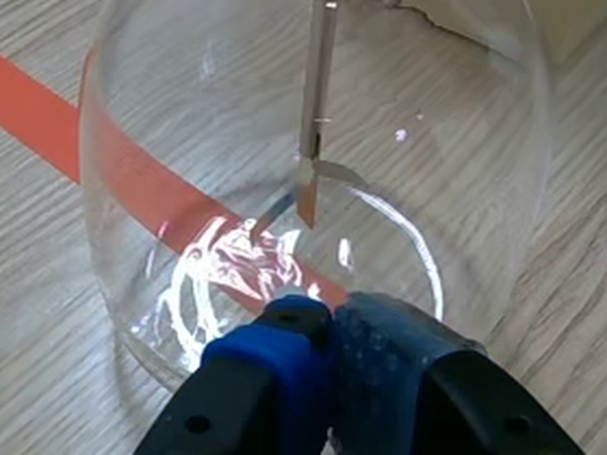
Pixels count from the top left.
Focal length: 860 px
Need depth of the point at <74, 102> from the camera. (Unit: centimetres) 25.6
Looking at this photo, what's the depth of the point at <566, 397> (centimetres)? 19.8
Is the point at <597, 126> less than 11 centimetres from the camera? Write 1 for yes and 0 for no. 0
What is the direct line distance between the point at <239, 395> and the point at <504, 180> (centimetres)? 8.7
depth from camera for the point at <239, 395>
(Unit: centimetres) 9.7
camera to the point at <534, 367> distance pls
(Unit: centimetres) 20.3
